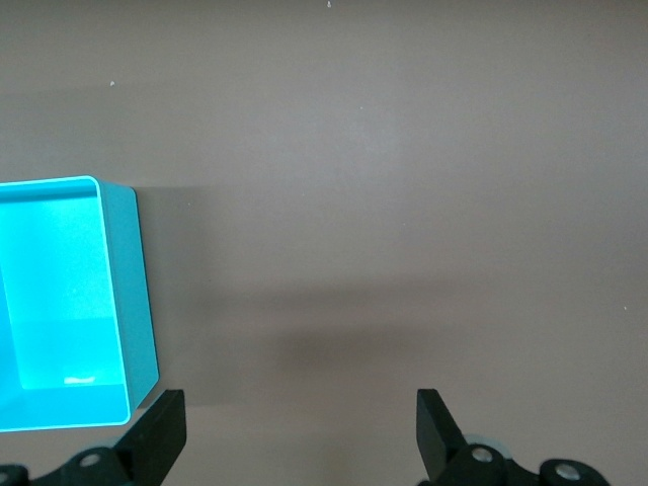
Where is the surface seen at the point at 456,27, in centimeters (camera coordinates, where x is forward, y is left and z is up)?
(52.8, -17.5, 29.8)

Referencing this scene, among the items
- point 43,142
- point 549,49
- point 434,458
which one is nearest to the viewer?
point 434,458

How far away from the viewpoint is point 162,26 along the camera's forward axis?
0.540 meters

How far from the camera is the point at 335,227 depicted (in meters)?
0.568

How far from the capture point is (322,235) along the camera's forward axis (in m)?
0.570

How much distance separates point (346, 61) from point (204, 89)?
0.668 ft

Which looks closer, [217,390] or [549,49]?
[549,49]

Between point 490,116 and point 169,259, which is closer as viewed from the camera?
point 490,116

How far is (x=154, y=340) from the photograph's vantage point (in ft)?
1.964

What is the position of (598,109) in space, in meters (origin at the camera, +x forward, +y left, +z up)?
(0.535, -0.374, 0.189)

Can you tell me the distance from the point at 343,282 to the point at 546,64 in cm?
41.1

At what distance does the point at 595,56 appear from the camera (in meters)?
0.527

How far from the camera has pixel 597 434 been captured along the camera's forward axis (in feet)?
1.951

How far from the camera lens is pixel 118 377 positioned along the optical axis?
1.990ft

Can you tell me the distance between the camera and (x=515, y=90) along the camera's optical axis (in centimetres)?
53.6

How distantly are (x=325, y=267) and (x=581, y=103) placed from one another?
16.60 inches

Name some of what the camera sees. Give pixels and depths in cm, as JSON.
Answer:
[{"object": "teal bin", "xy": [142, 294], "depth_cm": 56.8}]

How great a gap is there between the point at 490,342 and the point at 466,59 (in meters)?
0.406
